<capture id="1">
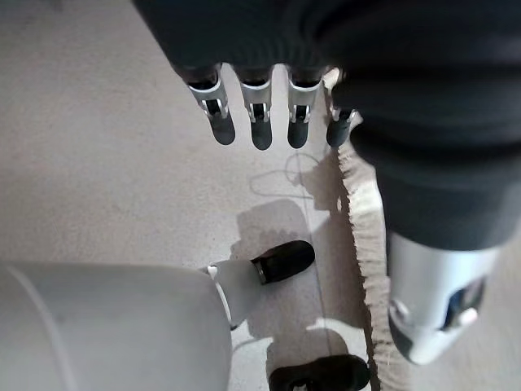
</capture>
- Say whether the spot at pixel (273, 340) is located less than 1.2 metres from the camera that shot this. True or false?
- True.
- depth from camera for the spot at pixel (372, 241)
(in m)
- The distance between the lens and the spot at pixel (372, 241) is 0.313 metres.
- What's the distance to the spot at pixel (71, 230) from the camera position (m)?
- The camera's distance to the spot at pixel (71, 230) comes out to 0.580 metres.
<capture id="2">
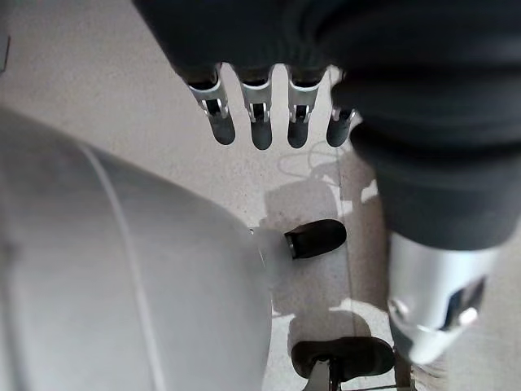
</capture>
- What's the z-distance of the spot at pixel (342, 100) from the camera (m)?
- The photo places the spot at pixel (342, 100) at a depth of 0.071 metres.
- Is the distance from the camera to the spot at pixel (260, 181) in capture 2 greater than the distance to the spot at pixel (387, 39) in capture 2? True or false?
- True.
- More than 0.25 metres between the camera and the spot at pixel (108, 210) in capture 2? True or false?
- False.
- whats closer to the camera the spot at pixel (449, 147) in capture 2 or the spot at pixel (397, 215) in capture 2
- Between the spot at pixel (449, 147) in capture 2 and the spot at pixel (397, 215) in capture 2, the one more in the foreground is the spot at pixel (449, 147) in capture 2.
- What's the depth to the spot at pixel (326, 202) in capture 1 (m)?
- The spot at pixel (326, 202) in capture 1 is at a depth of 0.564 metres.
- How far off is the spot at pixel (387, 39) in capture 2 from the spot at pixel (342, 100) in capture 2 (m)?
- The distance separating the spot at pixel (342, 100) in capture 2 and the spot at pixel (387, 39) in capture 2 is roughly 0.019 metres.
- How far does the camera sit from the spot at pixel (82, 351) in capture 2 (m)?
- The spot at pixel (82, 351) in capture 2 is at a depth of 0.083 metres.
